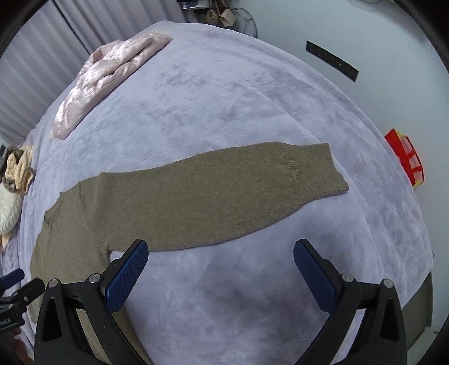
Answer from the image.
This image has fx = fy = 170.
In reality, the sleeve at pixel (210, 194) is 13.0 cm wide.
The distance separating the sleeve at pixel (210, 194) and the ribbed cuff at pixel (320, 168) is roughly 16.0 cm.
